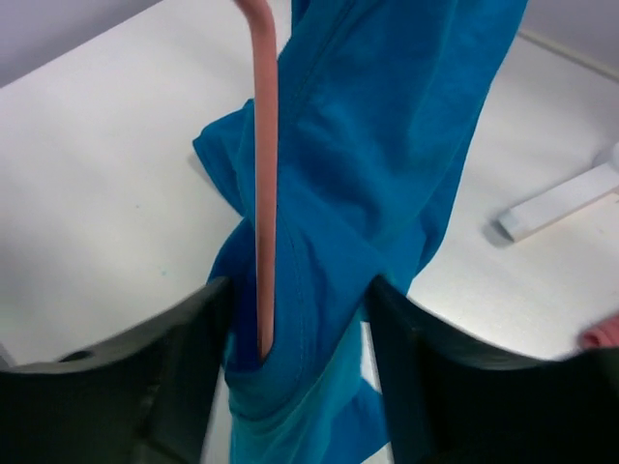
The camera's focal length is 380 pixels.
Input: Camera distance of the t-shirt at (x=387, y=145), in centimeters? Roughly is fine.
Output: 15cm
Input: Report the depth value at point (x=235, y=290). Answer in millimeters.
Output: 138mm
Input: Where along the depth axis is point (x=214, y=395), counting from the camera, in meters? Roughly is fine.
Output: 0.12m
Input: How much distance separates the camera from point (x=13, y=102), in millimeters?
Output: 453mm
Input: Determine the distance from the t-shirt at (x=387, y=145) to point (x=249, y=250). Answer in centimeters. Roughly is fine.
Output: 7cm
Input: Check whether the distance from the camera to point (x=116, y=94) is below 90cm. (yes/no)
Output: Yes
